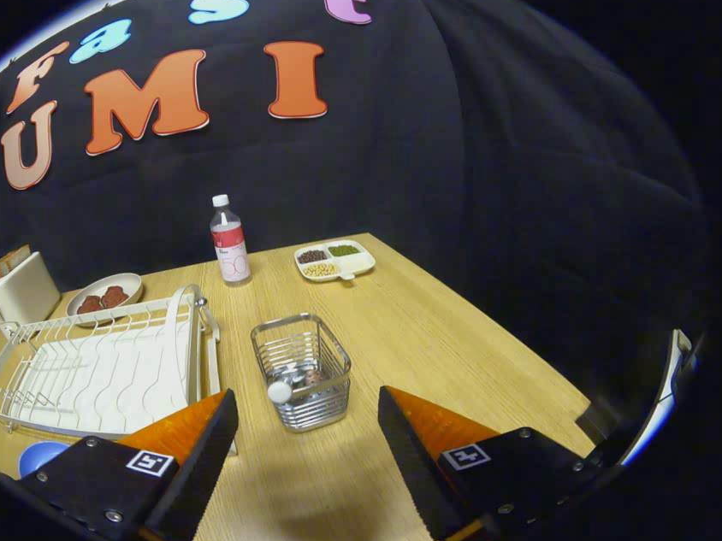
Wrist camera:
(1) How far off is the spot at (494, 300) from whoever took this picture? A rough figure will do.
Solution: 85 cm
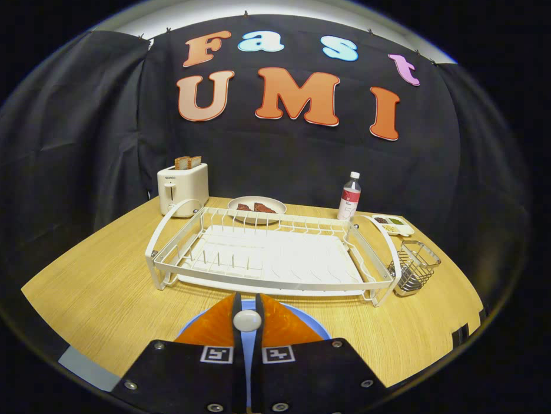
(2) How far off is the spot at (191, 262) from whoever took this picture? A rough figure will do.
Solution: 33 cm
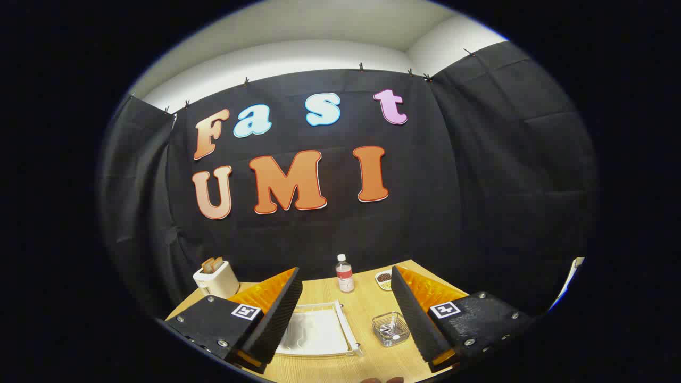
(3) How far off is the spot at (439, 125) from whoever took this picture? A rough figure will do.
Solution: 85 cm
